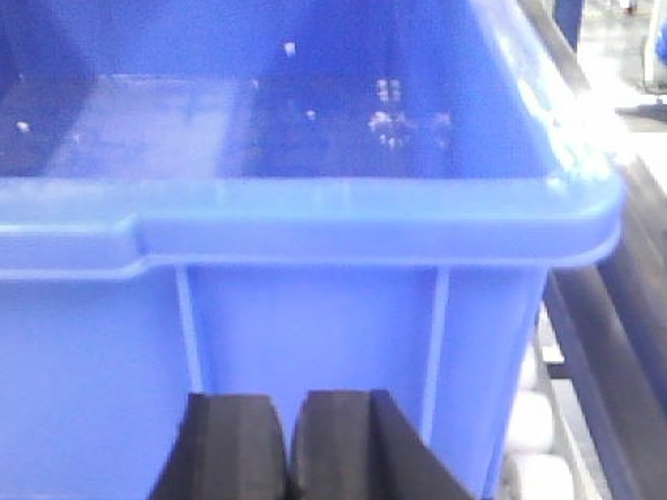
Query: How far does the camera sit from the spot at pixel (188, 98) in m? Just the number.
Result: 0.612
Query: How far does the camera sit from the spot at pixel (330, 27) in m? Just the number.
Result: 0.627
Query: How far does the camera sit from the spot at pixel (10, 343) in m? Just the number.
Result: 0.219
